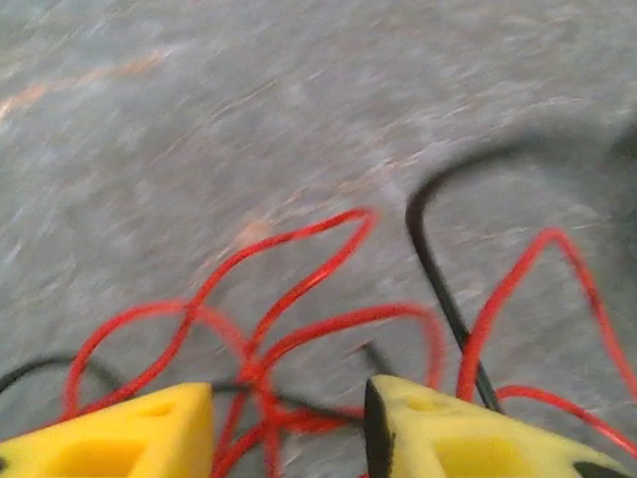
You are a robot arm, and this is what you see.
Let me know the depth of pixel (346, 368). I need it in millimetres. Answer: 174 mm
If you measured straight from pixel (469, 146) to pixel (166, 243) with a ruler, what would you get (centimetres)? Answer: 14.1 cm
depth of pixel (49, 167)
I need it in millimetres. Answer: 190 mm
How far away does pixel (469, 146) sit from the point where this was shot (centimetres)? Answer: 24.1 cm
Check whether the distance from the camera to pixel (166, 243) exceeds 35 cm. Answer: no
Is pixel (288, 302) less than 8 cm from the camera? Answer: no
